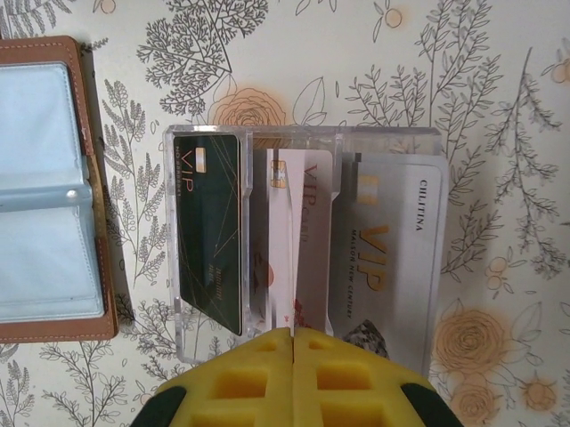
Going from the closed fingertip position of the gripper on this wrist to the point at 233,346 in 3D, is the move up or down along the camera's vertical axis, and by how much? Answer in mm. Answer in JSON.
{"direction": "down", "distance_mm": 42}

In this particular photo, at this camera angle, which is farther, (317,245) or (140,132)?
(140,132)

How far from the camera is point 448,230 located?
187 millimetres

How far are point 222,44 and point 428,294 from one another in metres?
0.148

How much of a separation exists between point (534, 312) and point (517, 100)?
11.8 centimetres

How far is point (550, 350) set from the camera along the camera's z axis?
0.653ft

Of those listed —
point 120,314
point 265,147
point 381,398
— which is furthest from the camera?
point 120,314

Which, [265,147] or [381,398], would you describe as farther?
[265,147]

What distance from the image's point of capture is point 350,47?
0.562 feet

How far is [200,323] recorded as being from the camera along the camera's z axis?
0.199 m

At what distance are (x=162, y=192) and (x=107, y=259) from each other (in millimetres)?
48

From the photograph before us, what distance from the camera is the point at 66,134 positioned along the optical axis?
172mm

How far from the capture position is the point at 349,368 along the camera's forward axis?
7.1 cm

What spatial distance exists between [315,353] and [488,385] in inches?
7.31

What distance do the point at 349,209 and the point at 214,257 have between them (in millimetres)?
64

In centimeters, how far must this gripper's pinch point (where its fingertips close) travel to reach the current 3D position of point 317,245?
4.9

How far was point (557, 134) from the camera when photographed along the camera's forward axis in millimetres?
177

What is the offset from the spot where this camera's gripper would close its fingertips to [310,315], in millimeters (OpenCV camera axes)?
(8, 6, 50)

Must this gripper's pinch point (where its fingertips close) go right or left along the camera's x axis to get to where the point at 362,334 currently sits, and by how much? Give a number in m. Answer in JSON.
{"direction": "right", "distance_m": 0.030}

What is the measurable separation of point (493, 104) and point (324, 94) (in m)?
0.086

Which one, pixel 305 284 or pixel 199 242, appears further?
pixel 199 242

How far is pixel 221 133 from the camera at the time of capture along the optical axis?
5.69 inches

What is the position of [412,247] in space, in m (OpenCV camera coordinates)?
(0.045, 0.012, 0.125)

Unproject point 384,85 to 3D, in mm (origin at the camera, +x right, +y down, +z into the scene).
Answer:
(49, -64, 174)

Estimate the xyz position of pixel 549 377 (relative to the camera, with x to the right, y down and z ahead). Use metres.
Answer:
(0.154, 0.097, 0.202)

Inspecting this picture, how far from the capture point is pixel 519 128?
17.7 centimetres

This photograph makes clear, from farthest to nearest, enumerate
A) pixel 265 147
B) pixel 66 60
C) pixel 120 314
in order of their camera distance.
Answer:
pixel 120 314 > pixel 66 60 > pixel 265 147
